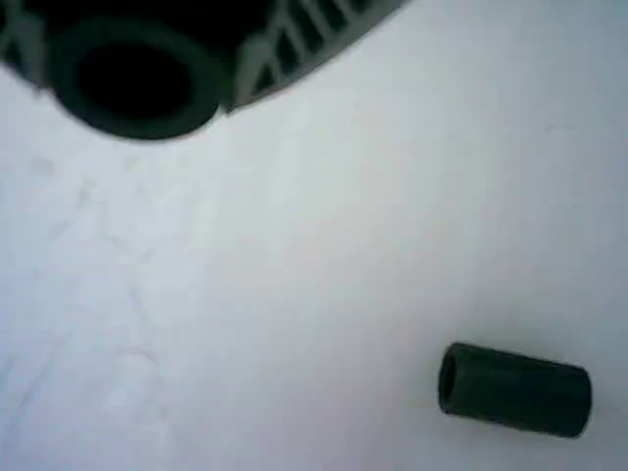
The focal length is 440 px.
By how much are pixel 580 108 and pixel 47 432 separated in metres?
0.368

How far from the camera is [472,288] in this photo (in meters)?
0.264

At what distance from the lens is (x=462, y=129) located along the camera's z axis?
0.265 metres

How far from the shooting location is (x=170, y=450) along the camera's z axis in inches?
10.29

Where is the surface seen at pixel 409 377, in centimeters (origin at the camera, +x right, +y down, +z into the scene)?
(6.0, 8.8, 26.3)

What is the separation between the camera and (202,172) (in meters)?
0.265

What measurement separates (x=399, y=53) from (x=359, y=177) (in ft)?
0.253

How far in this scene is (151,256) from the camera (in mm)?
264

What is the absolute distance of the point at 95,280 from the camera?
26.4 cm

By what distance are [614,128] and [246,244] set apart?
23.0cm

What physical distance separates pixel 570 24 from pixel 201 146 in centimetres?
23.2

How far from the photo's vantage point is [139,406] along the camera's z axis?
0.861 feet

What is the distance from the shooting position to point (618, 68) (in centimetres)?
26.5

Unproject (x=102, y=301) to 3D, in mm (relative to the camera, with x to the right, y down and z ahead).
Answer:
(-121, 43, 263)

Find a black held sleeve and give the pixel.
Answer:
(137,84)
